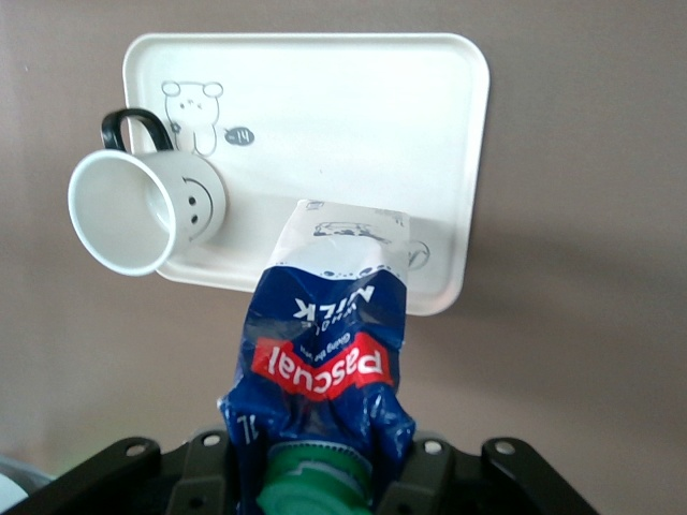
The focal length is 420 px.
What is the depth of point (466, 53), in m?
0.30
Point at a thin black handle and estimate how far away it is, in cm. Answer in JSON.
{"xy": [111, 129], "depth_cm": 30.7}
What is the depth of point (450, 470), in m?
0.10
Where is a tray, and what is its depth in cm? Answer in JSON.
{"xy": [368, 120], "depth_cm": 33.1}
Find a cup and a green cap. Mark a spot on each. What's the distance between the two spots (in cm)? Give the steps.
Cup: pixel (142, 208), depth: about 37.2 cm
Green cap: pixel (313, 477), depth: about 10.0 cm
Offset across the image: about 20.1 cm
Depth offset = 37.2 - 10.0 = 27.2 cm
Straight-line distance = sqrt(offset across the image^2 + depth offset^2) = sqrt(20.1^2 + 27.2^2) = 33.8 cm
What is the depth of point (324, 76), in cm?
32.9
